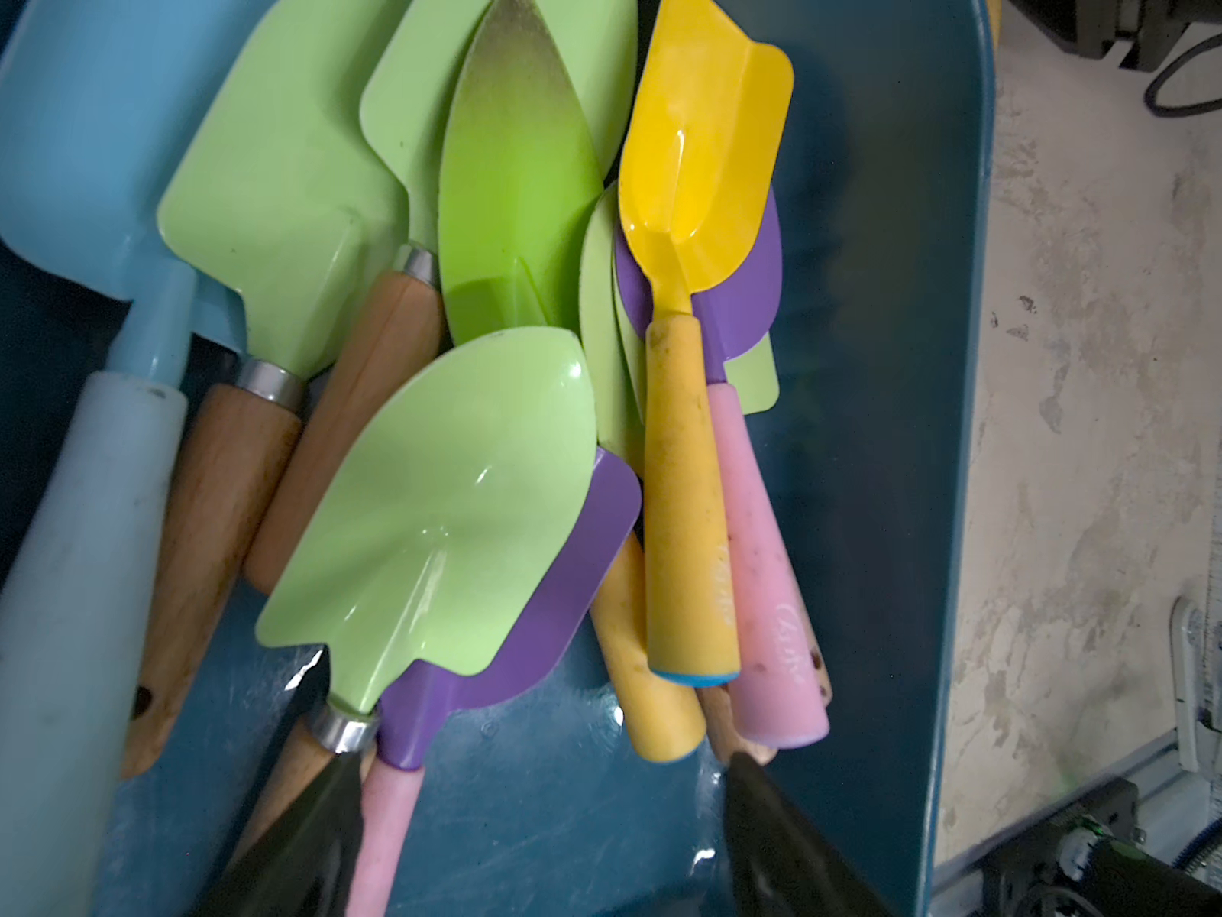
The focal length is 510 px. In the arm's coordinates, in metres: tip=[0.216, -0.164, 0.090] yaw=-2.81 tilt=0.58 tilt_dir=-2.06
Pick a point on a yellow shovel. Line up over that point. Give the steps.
Yellow shovel: at (714, 93)
Where the gripper would land: (460, 612)
Error right in the image ≈ 0.084 m
Error up in the image ≈ 0.150 m
Image right, in the arm's axes = (cos(yaw), sin(yaw)) = (cos(-2.81), sin(-2.81)) = (-0.946, -0.326)
Image up, in the arm's axes = (-sin(yaw), cos(yaw)) = (0.326, -0.946)
Move = error right × image right + error up × image up = 0.084 × (-0.946, -0.326) + 0.150 × (0.326, -0.946) = (-0.031, -0.169) m
Target = tip + move = (0.216, -0.164) + (-0.031, -0.169) = (0.185, -0.333) m
Distance to move = √((-0.031)² + (-0.169)²) = 0.172 m
Lined up before the move (within 0.02 m)? 0.172 ≥ 0.02, so no
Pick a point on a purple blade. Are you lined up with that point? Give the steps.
Purple blade: at (429, 692)
Where the gripper would land: (460, 612)
Error right in the image ≈ -0.009 m
Error up in the image ≈ -0.022 m
Image right, in the arm's axes = (cos(yaw), sin(yaw)) = (cos(-2.81), sin(-2.81)) = (-0.946, -0.326)
Image up, in the arm's axes = (-sin(yaw), cos(yaw)) = (0.326, -0.946)
Move = error right × image right + error up × image up = -0.009 × (-0.946, -0.326) + (-0.022) × (0.326, -0.946) = (0.001, 0.024) m
Target = tip + move = (0.216, -0.164) + (0.001, 0.024) = (0.217, -0.140) m
Distance to move = √(0.001² + 0.024²) = 0.024 m
Lined up (within 0.02 m)? 0.024 ≥ 0.02, so no
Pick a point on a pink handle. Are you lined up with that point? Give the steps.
Pink handle: at (780, 717)
Where the gripper would land: (460, 612)
Error right in the image ≈ 0.076 m
Error up in the image ≈ -0.024 m
Image right, in the arm's axes = (cos(yaw), sin(yaw)) = (cos(-2.81), sin(-2.81)) = (-0.946, -0.326)
Image up, in the arm's axes = (-sin(yaw), cos(yaw)) = (0.326, -0.946)
Move = error right × image right + error up × image up = 0.076 × (-0.946, -0.326) + (-0.024) × (0.326, -0.946) = (-0.080, -0.002) m
Target = tip + move = (0.216, -0.164) + (-0.080, -0.002) = (0.136, -0.166) m
Distance to move = √((-0.080)² + (-0.002)²) = 0.080 m
Lined up (within 0.02 m)? 0.080 ≥ 0.02, so no
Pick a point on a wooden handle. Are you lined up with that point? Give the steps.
Wooden handle: at (399, 332)
Where the gripper would land: (460, 612)
Error right in the image ≈ -0.017 m
Error up in the image ≈ 0.074 m
Image right, in the arm's axes = (cos(yaw), sin(yaw)) = (cos(-2.81), sin(-2.81)) = (-0.946, -0.326)
Image up, in the arm's axes = (-sin(yaw), cos(yaw)) = (0.326, -0.946)
Move = error right × image right + error up × image up = -0.017 × (-0.946, -0.326) + 0.074 × (0.326, -0.946) = (0.040, -0.064) m
Target = tip + move = (0.216, -0.164) + (0.040, -0.064) = (0.256, -0.228) m
Distance to move = √(0.040² + (-0.064)²) = 0.075 m
Lined up (within 0.02 m)? 0.075 ≥ 0.02, so no
